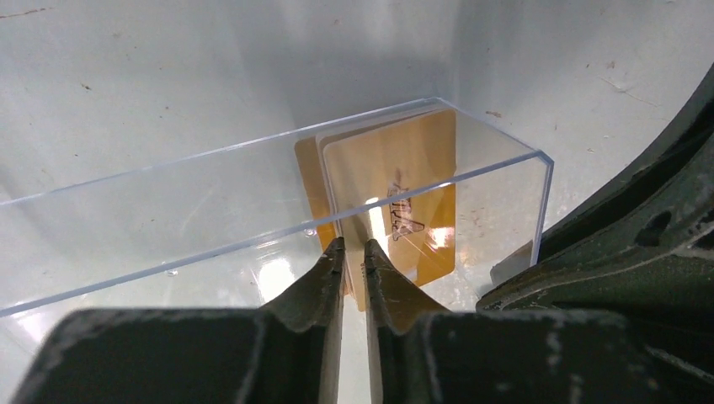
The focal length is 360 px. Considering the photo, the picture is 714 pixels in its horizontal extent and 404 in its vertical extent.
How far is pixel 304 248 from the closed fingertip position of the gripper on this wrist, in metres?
0.04

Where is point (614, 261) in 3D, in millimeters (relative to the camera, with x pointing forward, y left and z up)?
(83, -59, -14)

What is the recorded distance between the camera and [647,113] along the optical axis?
0.520 feet

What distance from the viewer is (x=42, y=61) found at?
12.9 centimetres

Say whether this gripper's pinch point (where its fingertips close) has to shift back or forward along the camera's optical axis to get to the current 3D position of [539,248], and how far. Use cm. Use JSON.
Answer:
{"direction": "back", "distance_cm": 2.4}

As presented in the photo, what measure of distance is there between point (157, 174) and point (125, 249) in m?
0.05

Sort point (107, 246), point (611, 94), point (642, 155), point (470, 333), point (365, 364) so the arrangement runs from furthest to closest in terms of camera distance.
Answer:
point (365, 364) → point (107, 246) → point (611, 94) → point (642, 155) → point (470, 333)

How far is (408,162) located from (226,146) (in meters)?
0.08

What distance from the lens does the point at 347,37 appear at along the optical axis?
0.13 metres

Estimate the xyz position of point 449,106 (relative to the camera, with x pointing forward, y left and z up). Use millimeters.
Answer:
(148, -37, 39)

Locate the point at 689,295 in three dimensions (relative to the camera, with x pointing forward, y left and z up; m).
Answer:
(0.083, -0.076, -0.022)

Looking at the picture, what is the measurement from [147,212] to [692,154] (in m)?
0.20

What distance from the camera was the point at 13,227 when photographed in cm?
16.4

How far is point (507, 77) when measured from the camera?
0.14m

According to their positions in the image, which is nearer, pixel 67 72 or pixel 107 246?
pixel 67 72

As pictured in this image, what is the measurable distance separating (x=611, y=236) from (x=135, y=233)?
188 mm

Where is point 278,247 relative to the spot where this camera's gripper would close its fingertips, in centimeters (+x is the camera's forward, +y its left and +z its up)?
(3.4, 3.9, -0.4)

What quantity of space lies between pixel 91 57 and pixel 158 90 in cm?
2.4

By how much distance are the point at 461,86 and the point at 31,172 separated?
0.599ft

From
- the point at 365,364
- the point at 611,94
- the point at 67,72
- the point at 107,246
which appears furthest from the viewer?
the point at 365,364

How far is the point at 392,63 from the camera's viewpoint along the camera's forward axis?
0.14 m

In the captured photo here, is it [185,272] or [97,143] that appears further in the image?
[185,272]

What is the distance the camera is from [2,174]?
0.494 ft

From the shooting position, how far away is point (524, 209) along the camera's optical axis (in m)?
0.18

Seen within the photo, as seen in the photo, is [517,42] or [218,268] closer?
[517,42]

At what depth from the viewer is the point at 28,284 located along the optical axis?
183 millimetres

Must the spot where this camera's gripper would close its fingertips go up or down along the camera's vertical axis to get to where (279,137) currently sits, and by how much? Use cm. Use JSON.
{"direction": "up", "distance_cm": 4.6}
